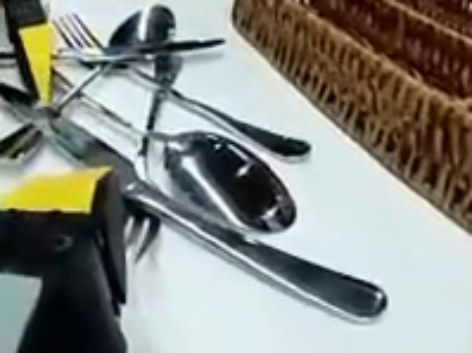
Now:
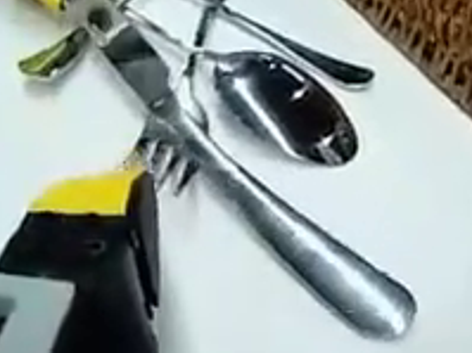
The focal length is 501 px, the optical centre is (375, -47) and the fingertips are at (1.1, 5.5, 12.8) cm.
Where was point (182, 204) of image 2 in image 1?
[143, 268]
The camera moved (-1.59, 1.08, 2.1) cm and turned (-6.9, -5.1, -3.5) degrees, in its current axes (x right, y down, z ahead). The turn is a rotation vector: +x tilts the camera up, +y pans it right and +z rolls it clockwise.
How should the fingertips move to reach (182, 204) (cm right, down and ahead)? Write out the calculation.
Same point in image 1: (143, 268)
Lens distortion: too large to triangulate
Depth by eye ≈ 15.1 cm
Right of the camera ≈ -6.8 cm
Down from the camera ≈ 8.9 cm
Offset = (right, down, depth) - fingertips = (-6.8, 8.9, 15.1) - (1.1, 5.5, 12.8) = (-7.9, 3.4, 2.3) cm
Is that point where the fingertips would close? no
